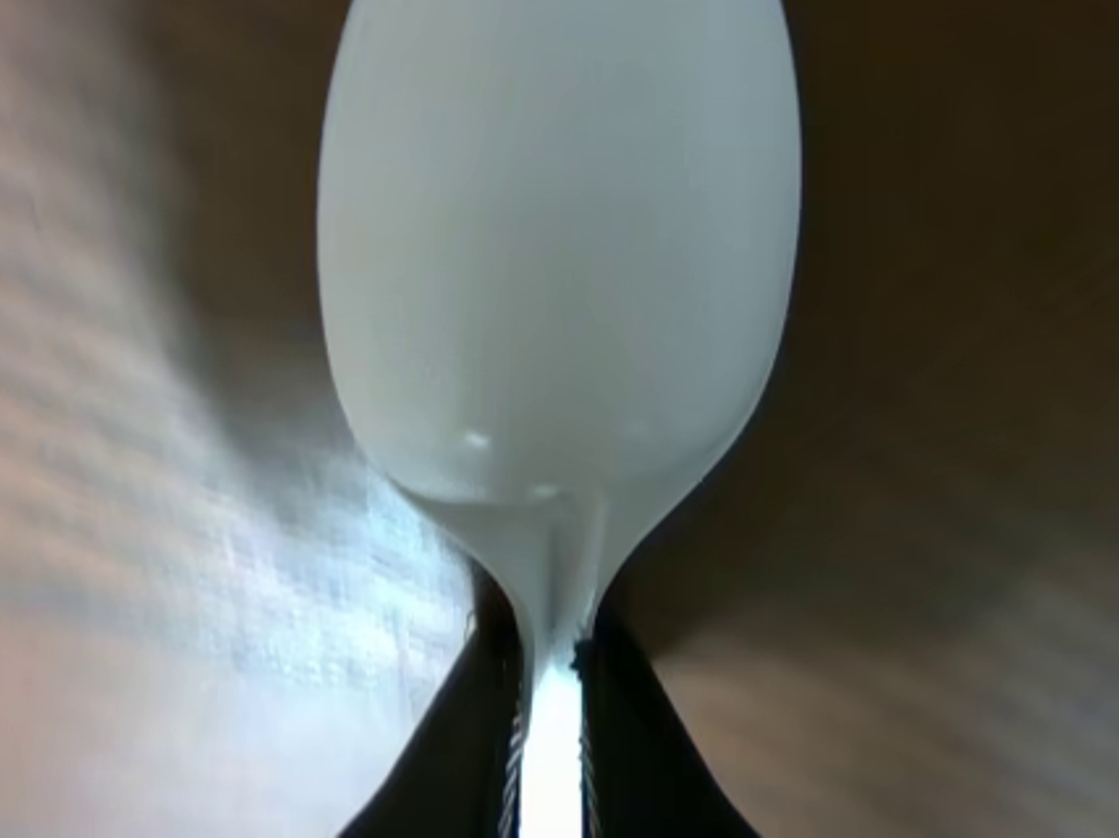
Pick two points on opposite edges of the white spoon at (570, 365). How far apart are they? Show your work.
True span ≈ 3.7 cm
Edges: (331, 365), (769, 365)
Apparent span = 769 − 331 = 438 px
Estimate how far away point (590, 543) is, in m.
0.084
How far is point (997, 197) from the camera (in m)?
0.067
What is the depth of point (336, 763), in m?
0.109
